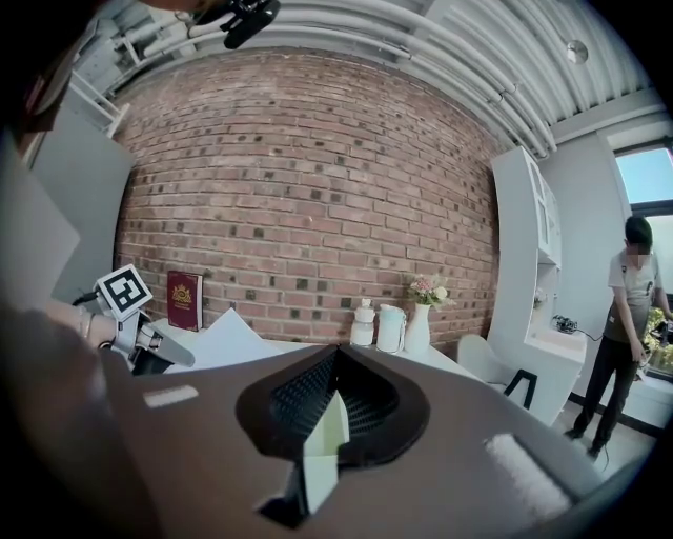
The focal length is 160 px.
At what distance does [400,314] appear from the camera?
0.519m

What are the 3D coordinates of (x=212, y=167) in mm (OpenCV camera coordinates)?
(-531, -418, 492)

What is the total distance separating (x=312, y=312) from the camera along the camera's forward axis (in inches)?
23.46

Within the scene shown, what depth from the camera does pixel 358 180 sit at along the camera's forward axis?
2.005ft

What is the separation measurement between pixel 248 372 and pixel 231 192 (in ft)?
2.254

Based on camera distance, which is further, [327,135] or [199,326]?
[327,135]

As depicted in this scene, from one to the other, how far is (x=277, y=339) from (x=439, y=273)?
78.7cm

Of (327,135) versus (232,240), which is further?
(327,135)

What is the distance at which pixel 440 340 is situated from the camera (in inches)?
28.62

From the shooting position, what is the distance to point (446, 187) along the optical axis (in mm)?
704

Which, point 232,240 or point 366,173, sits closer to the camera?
point 232,240

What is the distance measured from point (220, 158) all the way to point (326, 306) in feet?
2.525

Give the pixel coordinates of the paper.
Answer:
(227, 337)

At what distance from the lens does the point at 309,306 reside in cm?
59.3

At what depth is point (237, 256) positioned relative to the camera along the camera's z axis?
0.534 m

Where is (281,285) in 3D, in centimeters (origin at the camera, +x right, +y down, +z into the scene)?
(-22.0, 6.7, 57.0)

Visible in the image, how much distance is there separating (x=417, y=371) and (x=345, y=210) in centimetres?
60.7

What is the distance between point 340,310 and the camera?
2.022 feet
